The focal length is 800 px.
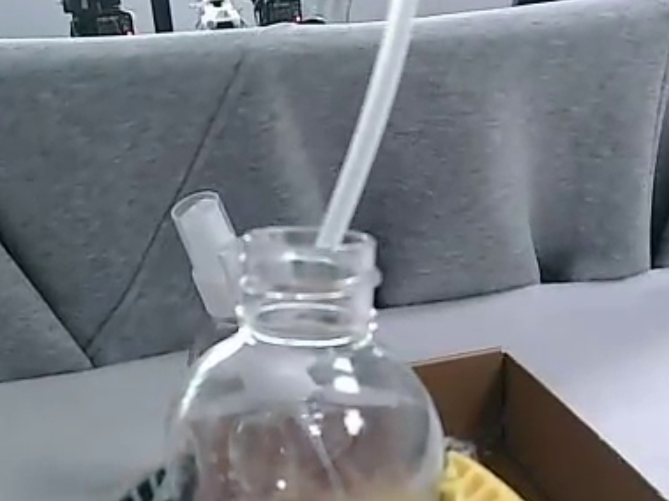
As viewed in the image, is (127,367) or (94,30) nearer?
(127,367)

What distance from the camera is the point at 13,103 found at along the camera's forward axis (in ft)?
1.185

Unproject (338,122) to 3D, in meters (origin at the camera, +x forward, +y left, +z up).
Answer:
(0.404, -0.002, 0.064)

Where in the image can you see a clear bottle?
(302, 463)

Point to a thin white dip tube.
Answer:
(383, 78)

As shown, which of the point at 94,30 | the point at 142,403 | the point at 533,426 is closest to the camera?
the point at 533,426

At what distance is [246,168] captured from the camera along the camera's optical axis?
40.4 cm

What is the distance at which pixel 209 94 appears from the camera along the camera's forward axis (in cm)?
37.5

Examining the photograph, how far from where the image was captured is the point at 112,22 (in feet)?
2.993

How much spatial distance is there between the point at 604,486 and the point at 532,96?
0.214 metres

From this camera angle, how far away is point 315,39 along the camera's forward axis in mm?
377

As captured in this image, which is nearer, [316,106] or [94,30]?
[316,106]

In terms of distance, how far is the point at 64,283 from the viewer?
1.377 ft

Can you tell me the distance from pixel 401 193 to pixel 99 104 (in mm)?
167

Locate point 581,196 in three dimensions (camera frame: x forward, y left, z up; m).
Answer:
(0.470, -0.141, 0.030)

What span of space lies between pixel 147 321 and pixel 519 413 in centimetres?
21.1

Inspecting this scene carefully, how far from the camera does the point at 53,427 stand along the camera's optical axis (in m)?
0.412

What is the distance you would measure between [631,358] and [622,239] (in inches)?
3.06

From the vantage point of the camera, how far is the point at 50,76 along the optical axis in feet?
1.177
